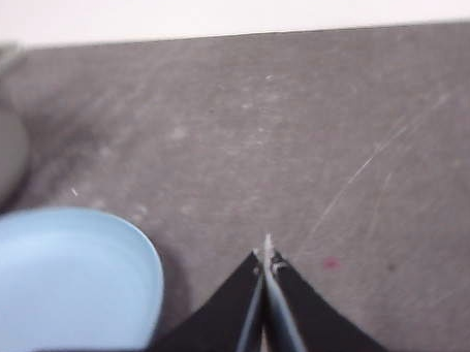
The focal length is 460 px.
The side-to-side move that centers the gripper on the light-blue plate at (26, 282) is 6.2 inches to the left.
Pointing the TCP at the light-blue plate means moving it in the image down.
